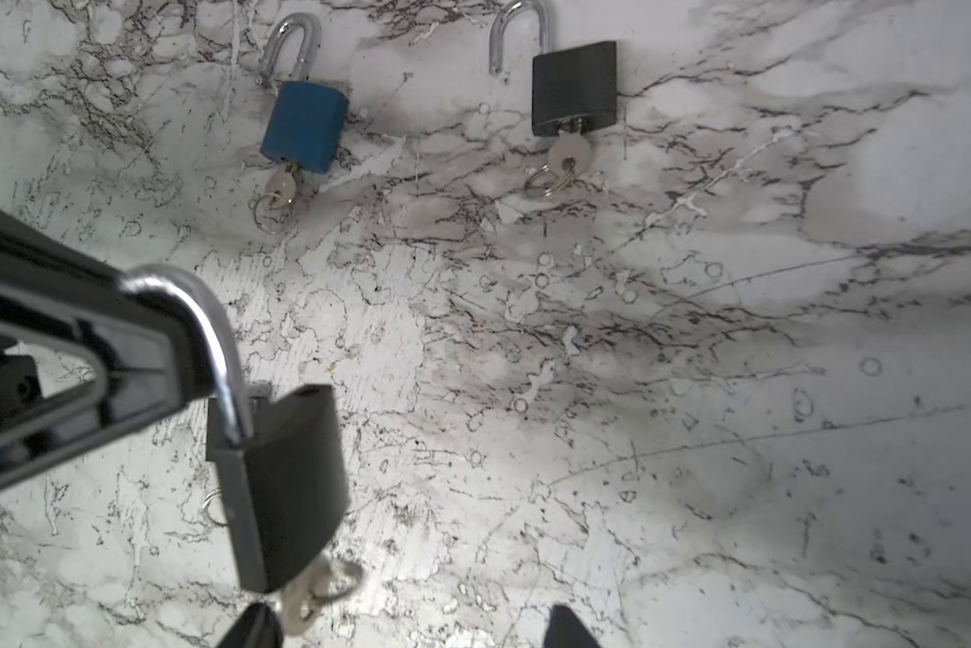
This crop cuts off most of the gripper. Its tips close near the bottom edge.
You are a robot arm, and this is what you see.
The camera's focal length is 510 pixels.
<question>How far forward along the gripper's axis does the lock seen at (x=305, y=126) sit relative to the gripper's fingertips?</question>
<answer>Around 19.5cm.</answer>
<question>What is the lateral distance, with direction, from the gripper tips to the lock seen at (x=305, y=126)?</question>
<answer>4.7cm to the left.</answer>
